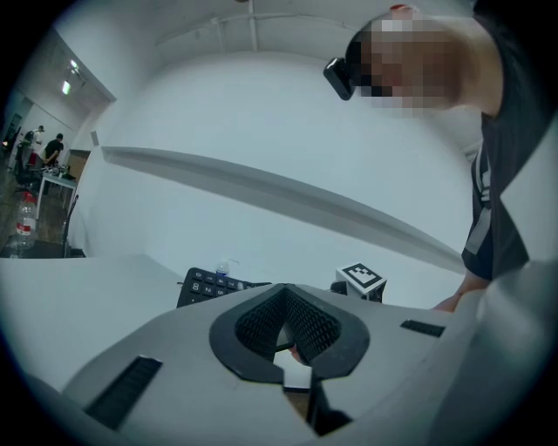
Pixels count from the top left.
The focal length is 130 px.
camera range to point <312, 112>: 25.7in
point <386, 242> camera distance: 26.4in
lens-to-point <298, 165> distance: 23.7in
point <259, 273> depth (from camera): 25.7in
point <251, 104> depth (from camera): 26.0in
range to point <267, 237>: 26.6in
